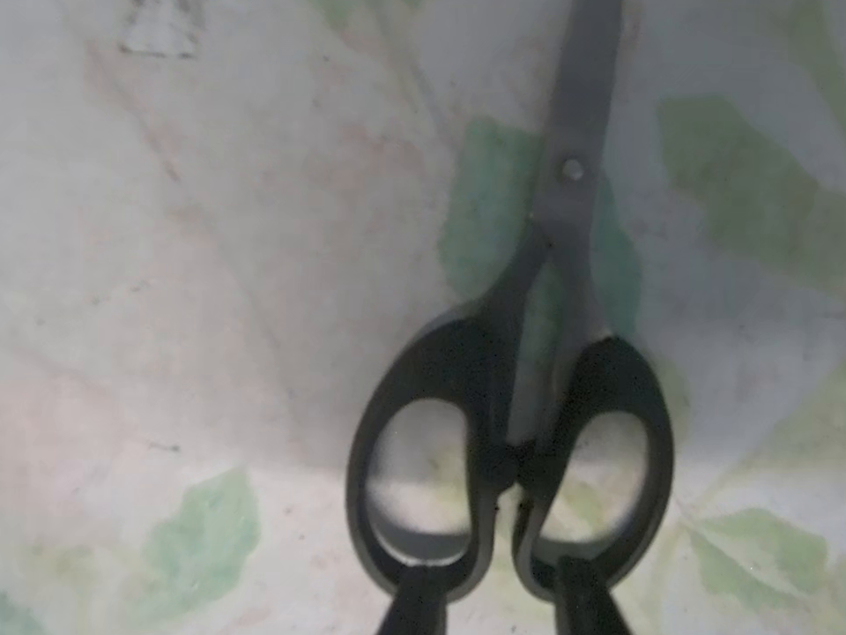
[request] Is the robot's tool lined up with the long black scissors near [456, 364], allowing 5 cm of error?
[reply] Yes
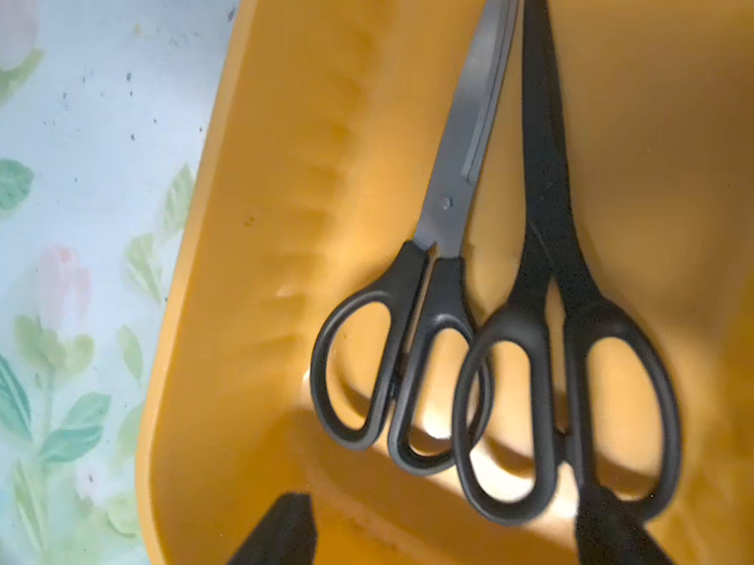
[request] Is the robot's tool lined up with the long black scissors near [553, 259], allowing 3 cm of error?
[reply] No
